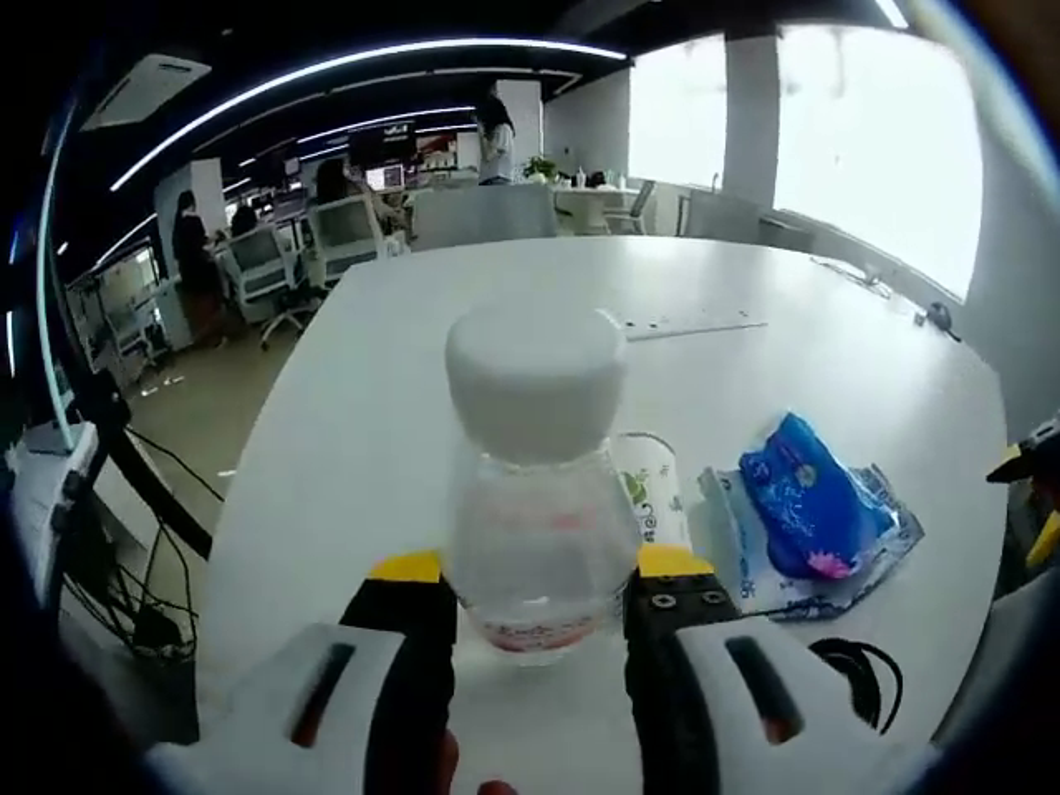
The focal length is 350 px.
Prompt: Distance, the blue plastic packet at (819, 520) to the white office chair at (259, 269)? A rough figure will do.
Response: I get 289 cm.

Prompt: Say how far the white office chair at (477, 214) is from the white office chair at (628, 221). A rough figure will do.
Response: That's roughly 237 cm.

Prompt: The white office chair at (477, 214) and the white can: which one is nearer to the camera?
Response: The white can is nearer the lens.

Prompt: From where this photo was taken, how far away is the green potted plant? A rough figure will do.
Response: Approximately 298 cm.

